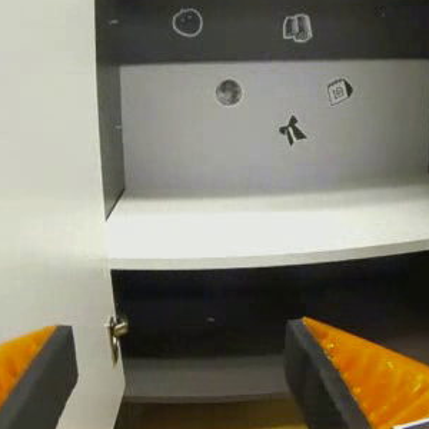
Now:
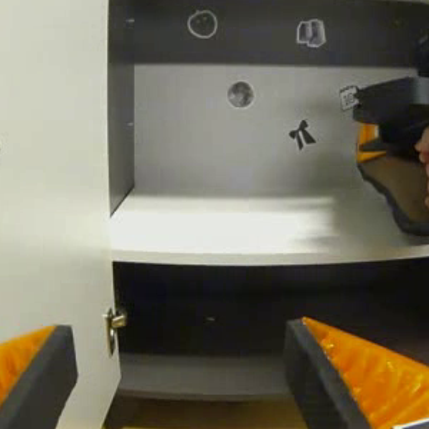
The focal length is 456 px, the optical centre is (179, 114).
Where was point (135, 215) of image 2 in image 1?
[129, 219]
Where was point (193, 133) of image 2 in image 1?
[183, 133]
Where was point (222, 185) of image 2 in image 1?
[214, 184]
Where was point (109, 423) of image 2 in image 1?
out of view
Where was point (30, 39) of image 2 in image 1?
[19, 49]
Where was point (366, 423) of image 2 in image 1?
on the gripper
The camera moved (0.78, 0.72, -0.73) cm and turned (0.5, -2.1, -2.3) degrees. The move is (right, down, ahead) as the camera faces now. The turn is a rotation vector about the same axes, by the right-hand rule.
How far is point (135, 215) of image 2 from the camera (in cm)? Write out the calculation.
Match in image 1: (129, 219)
Lens distortion: too large to triangulate
Depth by eye ~ 55.6 cm
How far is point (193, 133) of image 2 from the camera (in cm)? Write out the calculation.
Match in image 1: (183, 133)
Lens distortion: small
Corrected for the turn = (183, 133) rotated by (-0.5, 2.1, 2.3) degrees = (199, 137)
Disparity in x = 199 - 193 = 6 px, too small to triangulate
Depth by eye ~ 70.9 cm
